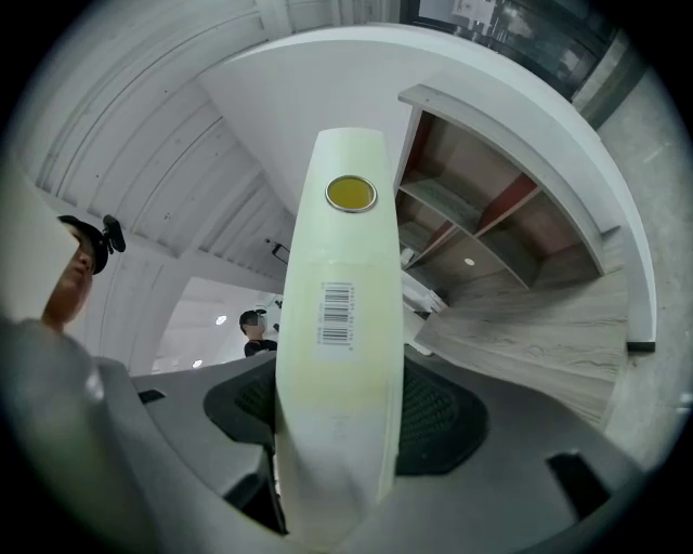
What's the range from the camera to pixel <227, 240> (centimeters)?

Roughly 177.2 cm from the viewpoint.

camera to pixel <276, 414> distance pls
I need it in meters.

I'd say 0.061 m.

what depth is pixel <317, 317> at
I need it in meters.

0.074 m or so.

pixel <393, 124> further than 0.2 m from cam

Yes.

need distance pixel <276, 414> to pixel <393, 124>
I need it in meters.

Roughly 0.729 m in a straight line.

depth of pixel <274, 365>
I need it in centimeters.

Roughly 7.1 cm from the viewpoint.

